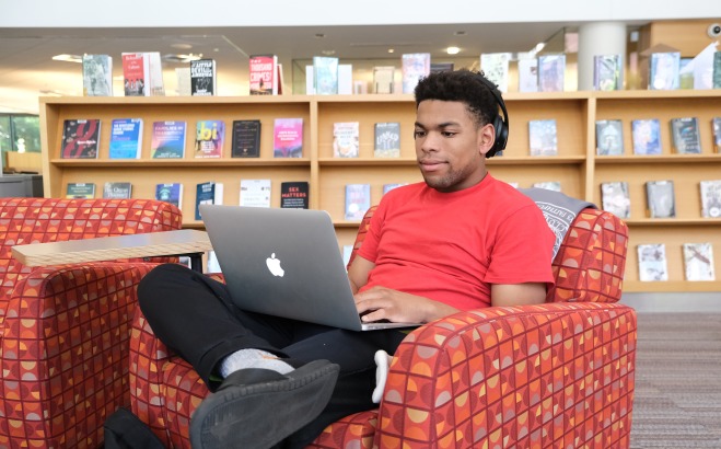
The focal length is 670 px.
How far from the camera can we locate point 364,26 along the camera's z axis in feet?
18.9

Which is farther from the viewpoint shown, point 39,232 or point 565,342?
point 39,232

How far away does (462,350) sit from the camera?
40.7 inches

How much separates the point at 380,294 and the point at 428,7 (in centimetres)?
461

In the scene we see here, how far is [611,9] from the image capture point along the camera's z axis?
5410 millimetres

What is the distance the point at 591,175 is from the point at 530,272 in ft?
9.18

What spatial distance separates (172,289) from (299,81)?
20.0 feet

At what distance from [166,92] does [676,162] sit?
3253mm

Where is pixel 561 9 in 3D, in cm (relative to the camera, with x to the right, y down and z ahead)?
(164, -175, 544)

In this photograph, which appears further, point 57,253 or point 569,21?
point 569,21

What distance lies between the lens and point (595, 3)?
5.43m

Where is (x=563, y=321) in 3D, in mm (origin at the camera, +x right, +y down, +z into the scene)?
(387, 184, 1271)

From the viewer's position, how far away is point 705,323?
381cm

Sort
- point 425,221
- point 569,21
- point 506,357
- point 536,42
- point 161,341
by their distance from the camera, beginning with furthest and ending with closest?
point 536,42 → point 569,21 → point 425,221 → point 161,341 → point 506,357

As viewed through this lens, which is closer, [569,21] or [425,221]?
[425,221]

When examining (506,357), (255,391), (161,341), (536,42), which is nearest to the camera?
(255,391)

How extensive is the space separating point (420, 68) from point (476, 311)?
314 cm

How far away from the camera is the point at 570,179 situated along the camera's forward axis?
4191 millimetres

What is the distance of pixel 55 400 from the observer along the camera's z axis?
64.6 inches

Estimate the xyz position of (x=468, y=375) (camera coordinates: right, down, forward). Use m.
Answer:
(0.17, 0.24, 1.05)

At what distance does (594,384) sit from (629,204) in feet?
10.1

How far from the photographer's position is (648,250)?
420 cm

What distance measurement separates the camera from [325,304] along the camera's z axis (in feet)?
4.31
